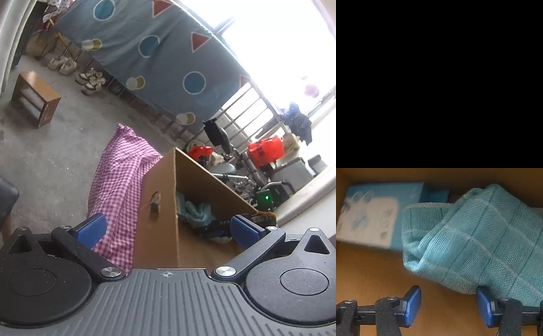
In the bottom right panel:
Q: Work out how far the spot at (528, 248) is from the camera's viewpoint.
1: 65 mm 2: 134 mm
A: 2
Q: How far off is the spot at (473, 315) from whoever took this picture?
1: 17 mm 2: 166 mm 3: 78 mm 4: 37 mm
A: 2
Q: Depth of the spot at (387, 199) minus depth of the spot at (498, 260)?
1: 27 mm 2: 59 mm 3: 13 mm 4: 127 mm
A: 2
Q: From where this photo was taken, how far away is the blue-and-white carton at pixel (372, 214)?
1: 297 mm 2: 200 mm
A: 2
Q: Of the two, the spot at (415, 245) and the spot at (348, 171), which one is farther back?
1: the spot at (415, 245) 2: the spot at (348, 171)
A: 2
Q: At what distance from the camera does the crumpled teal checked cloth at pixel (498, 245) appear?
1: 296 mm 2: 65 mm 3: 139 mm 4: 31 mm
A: 3
